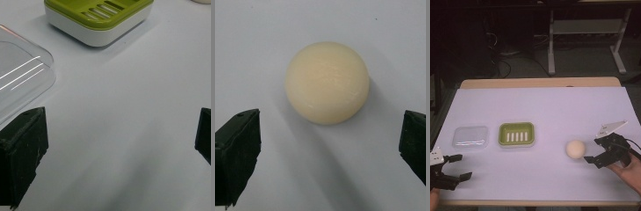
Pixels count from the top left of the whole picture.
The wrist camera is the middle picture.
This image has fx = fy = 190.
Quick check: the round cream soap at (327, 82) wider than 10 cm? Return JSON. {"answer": false}
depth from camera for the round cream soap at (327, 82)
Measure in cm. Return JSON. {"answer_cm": 14.3}
